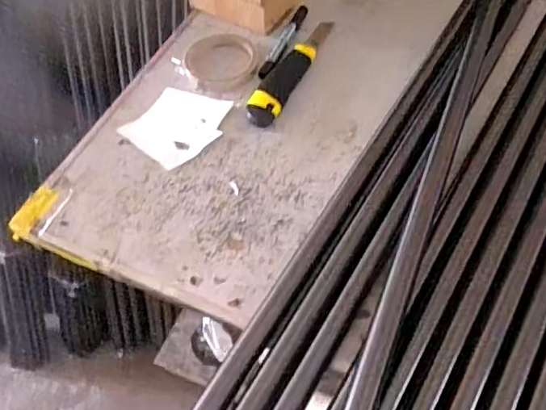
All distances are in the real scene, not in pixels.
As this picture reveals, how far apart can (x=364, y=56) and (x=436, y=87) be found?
0.105m

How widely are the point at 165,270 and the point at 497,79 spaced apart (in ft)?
1.430

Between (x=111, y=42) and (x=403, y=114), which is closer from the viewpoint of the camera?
(x=403, y=114)

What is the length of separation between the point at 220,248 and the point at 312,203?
106mm

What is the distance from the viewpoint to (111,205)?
55.2 cm

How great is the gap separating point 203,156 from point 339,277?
0.690 ft

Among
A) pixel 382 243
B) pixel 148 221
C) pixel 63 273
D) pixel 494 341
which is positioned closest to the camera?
pixel 494 341

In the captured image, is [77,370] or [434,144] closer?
[434,144]

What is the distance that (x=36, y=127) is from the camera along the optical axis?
0.995m

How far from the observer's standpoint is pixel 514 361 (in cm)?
42.9

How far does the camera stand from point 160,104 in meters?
0.620

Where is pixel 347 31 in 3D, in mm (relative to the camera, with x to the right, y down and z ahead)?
(97, -225, 680)

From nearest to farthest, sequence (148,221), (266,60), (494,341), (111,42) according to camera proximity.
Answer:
(494,341)
(148,221)
(266,60)
(111,42)

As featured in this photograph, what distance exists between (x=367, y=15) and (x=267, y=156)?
263 millimetres

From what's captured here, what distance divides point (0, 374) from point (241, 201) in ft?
3.517

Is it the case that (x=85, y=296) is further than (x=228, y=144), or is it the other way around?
(x=85, y=296)

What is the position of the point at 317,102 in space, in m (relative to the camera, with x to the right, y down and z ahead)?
(0.053, -0.121, 0.620)

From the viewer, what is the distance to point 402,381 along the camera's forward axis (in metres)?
0.423

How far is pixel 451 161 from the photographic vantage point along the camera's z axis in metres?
0.519

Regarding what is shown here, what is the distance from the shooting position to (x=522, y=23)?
66.5 cm

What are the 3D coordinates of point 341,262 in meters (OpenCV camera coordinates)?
(0.063, 0.053, 0.485)

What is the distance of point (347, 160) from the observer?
22.55 inches

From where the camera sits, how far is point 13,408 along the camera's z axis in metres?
1.259
